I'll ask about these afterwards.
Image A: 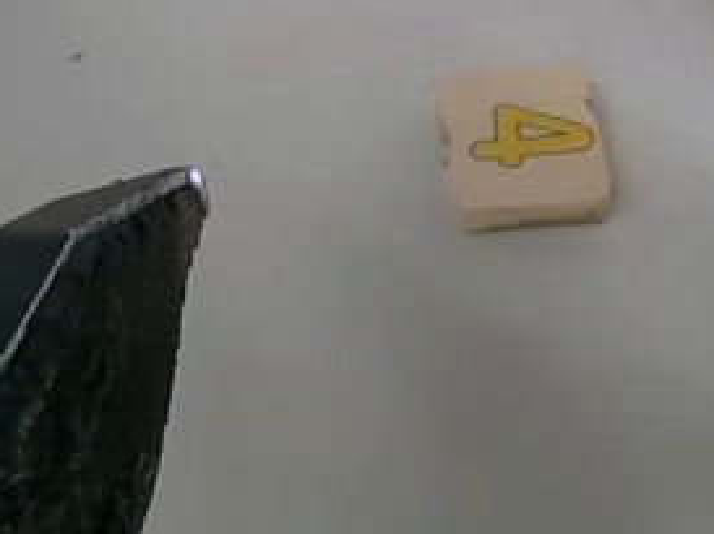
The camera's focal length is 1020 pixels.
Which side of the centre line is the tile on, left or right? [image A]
Right

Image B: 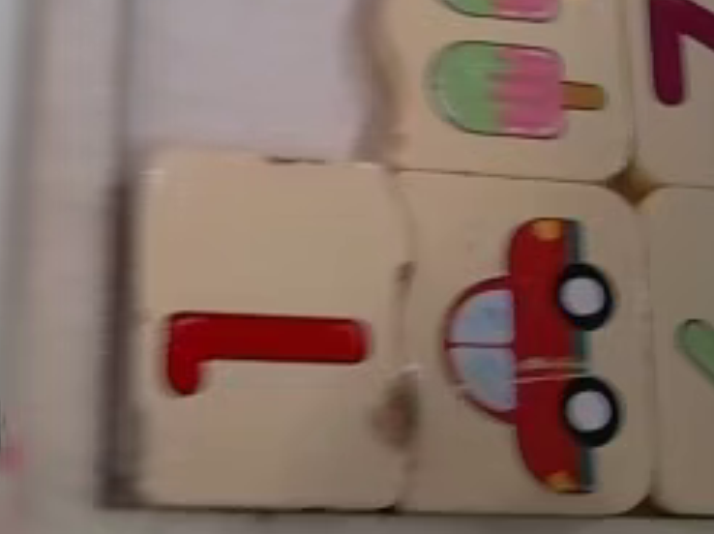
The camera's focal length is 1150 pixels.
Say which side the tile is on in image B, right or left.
Right

